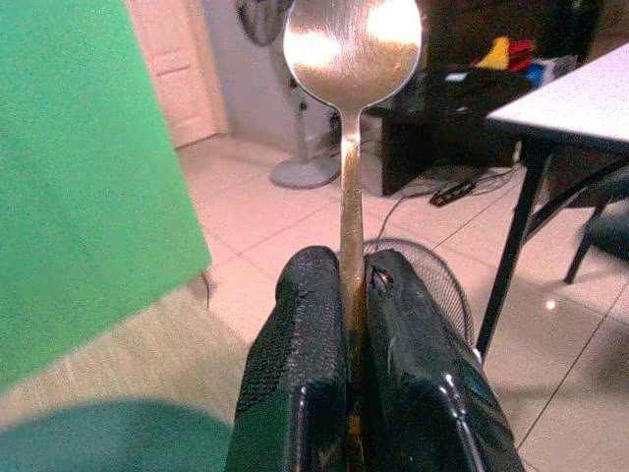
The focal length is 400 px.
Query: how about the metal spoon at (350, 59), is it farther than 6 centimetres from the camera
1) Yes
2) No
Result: 1
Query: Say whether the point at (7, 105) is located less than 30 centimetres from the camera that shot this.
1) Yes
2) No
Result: 1
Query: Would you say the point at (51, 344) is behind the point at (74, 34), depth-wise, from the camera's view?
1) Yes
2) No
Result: 1
